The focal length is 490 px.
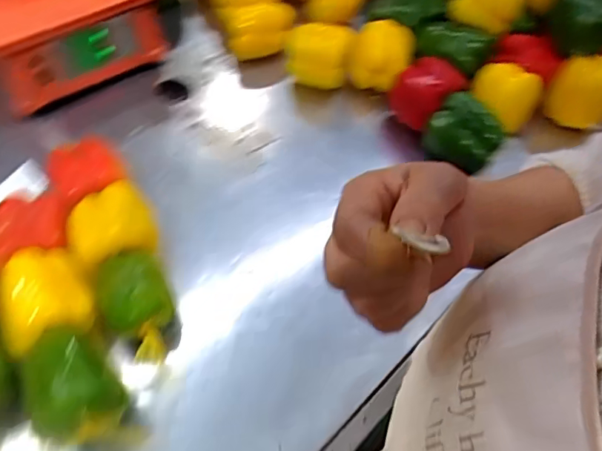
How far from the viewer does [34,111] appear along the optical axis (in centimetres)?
72.8

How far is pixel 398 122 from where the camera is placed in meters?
0.72

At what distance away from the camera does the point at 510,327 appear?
26.1 cm

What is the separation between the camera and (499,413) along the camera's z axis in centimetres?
23.6

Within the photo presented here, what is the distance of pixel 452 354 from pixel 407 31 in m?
0.59

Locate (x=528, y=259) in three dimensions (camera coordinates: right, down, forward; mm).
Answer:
(130, 19, 281)

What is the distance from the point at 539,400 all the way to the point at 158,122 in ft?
2.10

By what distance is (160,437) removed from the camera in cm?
50.1

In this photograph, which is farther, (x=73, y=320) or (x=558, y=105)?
(x=558, y=105)

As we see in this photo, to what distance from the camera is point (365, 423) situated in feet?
1.63

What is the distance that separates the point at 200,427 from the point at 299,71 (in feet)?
1.76

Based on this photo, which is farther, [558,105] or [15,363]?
[558,105]

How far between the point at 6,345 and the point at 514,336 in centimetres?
46.9

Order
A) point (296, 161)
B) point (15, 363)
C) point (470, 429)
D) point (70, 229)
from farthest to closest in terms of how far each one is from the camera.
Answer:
point (296, 161) → point (70, 229) → point (15, 363) → point (470, 429)

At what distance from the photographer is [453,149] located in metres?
0.68

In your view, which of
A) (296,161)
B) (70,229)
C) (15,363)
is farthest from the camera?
(296,161)

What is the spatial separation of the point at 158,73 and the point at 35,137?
0.22 meters

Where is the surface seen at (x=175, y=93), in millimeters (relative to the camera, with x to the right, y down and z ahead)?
(-197, -206, 771)

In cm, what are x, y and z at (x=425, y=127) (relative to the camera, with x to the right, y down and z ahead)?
(18.0, -14.2, 71.4)

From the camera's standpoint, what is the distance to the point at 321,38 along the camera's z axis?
2.469ft

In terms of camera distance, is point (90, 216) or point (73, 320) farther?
point (90, 216)

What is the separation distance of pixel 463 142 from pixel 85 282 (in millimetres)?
502

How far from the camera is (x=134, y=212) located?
55.1 cm
